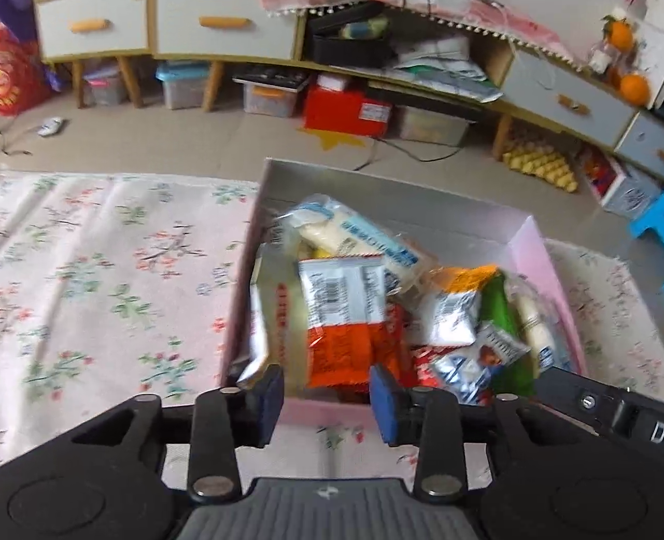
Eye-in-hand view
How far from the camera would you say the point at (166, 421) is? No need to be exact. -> 9 cm.
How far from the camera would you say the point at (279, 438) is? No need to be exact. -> 21 cm.
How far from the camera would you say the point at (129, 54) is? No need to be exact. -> 80 cm.
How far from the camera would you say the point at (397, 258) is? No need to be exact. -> 24 cm.
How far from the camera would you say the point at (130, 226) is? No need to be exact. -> 28 cm.
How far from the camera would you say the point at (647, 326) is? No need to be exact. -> 33 cm.
